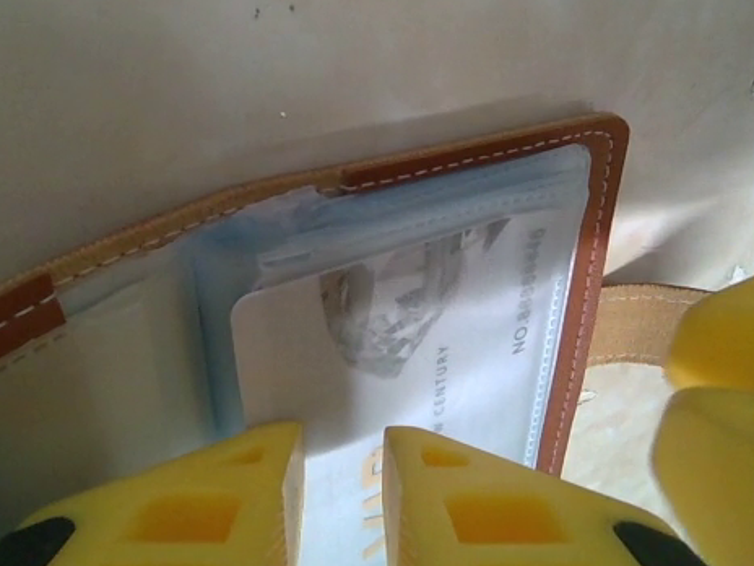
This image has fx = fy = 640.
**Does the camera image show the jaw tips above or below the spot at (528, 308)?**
The jaw tips appear below the spot at (528, 308) in the camera image.

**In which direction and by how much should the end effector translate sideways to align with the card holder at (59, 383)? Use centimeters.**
3.7cm to the left to line up with the card holder at (59, 383).

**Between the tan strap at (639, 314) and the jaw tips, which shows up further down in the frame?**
The jaw tips are further down in the frame.

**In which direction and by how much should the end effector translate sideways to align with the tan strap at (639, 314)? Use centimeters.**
6.7cm to the right to line up with the tan strap at (639, 314).

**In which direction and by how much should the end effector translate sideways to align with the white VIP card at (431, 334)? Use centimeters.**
1.3cm to the right to line up with the white VIP card at (431, 334).

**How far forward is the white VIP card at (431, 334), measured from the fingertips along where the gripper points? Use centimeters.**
Approximately 1.2cm.

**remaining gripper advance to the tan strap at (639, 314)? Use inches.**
It's 2.0in.

